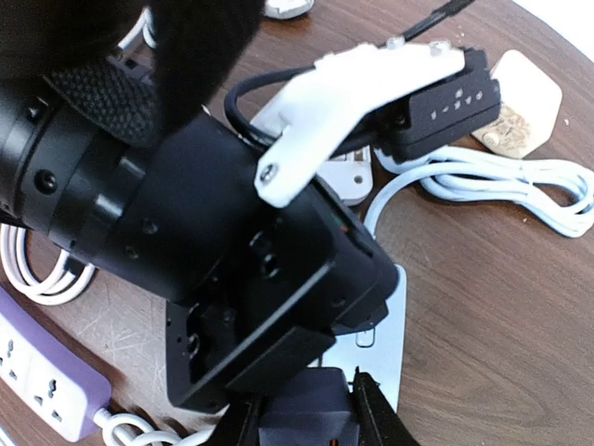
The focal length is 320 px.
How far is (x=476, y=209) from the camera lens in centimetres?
20.4

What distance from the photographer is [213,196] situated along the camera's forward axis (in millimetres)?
73

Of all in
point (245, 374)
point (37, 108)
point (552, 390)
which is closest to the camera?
point (37, 108)

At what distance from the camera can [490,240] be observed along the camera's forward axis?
0.654 ft

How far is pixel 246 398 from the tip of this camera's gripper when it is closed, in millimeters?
24

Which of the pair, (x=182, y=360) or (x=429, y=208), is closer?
(x=182, y=360)

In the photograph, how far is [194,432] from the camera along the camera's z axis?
0.168 metres

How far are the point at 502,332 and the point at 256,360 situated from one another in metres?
0.201

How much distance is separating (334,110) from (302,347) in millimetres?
56

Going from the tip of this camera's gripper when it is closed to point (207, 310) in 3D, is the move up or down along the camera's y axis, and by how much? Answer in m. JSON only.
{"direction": "up", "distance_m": 0.030}

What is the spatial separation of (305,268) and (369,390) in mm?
46

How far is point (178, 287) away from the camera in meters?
0.078

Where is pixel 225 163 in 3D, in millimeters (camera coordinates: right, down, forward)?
(-19, -14, 76)

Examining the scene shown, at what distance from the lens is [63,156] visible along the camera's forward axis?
0.052 meters

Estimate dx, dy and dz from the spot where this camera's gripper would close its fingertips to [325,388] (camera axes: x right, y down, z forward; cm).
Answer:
(0.6, -0.4, -0.6)

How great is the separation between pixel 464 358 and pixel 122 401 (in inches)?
9.40

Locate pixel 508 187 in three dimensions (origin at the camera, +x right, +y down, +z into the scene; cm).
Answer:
(14.1, -2.3, 18.3)

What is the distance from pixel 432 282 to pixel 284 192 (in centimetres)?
15.5

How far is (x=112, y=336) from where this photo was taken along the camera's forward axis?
0.182 meters

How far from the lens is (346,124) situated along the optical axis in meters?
0.073

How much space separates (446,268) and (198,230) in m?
0.176

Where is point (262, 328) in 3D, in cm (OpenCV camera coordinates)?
(-0.8, 2.2, 6.2)

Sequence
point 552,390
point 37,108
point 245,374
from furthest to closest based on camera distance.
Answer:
point 552,390 → point 245,374 → point 37,108

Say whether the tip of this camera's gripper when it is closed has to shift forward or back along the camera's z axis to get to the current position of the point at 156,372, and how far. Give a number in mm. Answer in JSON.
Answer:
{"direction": "forward", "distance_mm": 85}

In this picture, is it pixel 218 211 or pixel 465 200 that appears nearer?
pixel 218 211

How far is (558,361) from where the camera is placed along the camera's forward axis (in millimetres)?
177

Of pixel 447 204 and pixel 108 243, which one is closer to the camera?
pixel 108 243
